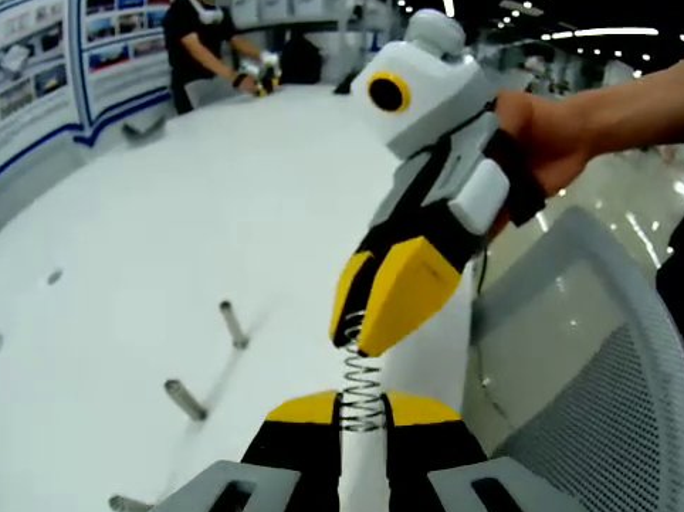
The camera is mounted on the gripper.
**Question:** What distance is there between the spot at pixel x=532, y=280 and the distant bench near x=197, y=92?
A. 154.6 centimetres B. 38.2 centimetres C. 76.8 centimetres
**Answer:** A

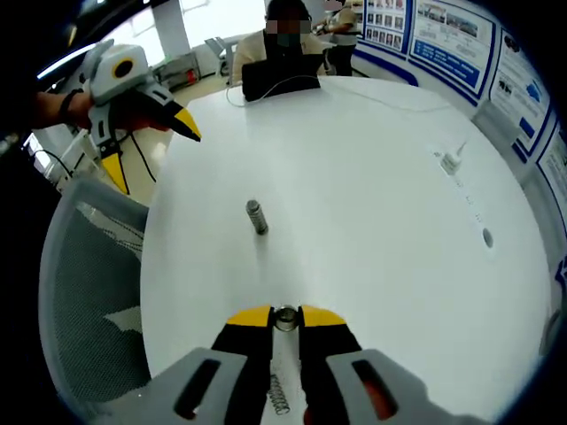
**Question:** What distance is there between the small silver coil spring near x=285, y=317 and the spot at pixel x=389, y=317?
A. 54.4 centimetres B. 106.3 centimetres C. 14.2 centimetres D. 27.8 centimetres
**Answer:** C

